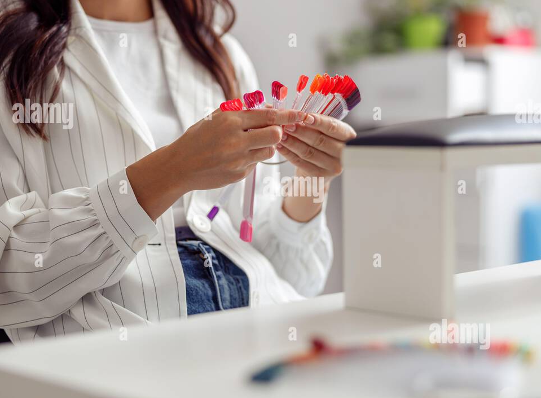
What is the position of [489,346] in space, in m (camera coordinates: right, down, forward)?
(0.15, 0.10, 0.53)

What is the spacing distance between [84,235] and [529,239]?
2235 millimetres

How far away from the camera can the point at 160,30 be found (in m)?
1.32

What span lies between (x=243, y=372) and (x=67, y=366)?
121mm

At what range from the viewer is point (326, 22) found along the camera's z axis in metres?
2.73

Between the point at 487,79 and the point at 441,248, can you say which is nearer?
the point at 441,248

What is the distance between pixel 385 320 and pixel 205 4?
35.4 inches

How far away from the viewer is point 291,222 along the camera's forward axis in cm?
125

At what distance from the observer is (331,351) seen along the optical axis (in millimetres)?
514

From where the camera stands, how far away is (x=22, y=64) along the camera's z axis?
1.09m

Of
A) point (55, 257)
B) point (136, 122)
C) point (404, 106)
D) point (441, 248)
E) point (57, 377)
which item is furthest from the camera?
point (404, 106)

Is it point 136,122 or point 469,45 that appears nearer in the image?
point 136,122

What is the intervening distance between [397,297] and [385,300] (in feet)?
0.05

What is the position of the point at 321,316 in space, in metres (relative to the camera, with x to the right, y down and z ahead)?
(0.05, 0.10, 0.68)

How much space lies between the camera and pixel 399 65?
108 inches

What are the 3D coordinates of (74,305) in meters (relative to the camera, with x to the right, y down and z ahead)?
(-0.26, 0.14, 1.03)

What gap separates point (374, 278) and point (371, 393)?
25 cm

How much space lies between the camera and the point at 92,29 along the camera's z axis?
125cm

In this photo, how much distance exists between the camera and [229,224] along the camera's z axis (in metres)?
1.26

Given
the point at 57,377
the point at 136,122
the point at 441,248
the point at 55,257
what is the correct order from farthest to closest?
the point at 136,122 → the point at 55,257 → the point at 441,248 → the point at 57,377

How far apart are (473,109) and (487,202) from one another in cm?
35

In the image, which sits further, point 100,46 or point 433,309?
point 100,46

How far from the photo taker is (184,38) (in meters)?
1.33
